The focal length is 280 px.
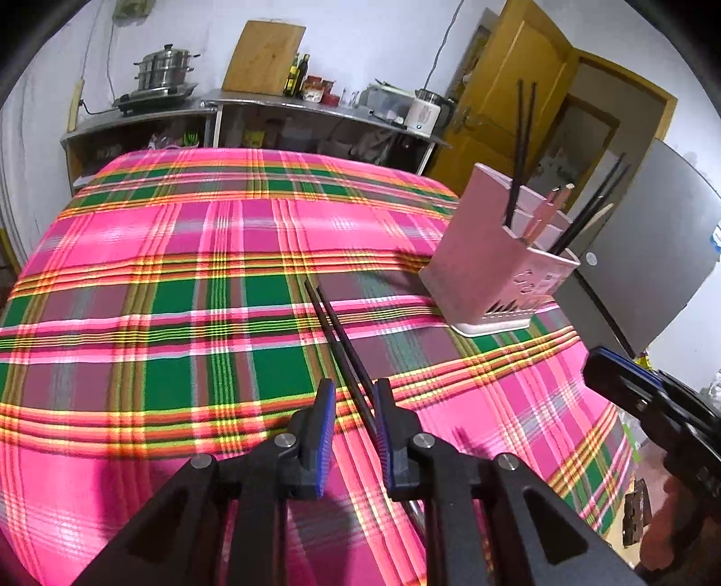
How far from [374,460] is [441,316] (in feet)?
0.530

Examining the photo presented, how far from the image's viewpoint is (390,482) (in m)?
0.066

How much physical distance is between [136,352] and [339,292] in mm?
176

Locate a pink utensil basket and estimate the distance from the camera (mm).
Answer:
[501,266], 207 mm

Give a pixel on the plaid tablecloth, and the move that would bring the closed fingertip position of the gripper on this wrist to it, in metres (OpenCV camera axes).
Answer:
(180, 293), offset (-0.142, -0.053, 0.059)

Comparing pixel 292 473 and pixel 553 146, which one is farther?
pixel 553 146

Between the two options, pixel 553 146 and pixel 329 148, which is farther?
pixel 553 146

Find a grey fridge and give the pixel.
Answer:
(654, 252)

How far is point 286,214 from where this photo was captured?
304 mm

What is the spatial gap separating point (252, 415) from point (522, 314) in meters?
0.299

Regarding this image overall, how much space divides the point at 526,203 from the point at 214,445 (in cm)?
38.3

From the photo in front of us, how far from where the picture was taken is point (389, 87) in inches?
41.30

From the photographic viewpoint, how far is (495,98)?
1061 mm

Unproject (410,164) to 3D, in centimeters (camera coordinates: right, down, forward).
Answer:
(30.3, -87.0, 140.8)

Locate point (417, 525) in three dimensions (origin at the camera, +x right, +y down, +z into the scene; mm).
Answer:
(38, 132, 134)

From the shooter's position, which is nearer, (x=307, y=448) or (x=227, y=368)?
(x=307, y=448)

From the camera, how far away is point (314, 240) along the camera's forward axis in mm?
283

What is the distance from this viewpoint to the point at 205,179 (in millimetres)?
314

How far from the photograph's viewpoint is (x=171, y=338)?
0.164 metres

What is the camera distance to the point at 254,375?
0.171 meters

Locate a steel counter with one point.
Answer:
(316, 104)

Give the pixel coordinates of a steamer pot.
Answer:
(166, 67)
